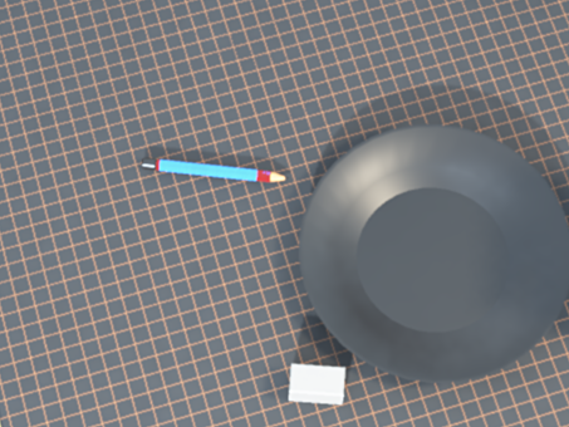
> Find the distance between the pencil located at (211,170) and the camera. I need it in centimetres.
101.8 centimetres
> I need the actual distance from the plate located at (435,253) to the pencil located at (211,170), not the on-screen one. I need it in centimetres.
17.2 centimetres
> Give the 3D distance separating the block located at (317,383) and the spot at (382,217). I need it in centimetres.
13.9 centimetres
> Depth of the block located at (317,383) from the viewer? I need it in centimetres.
94.3 centimetres
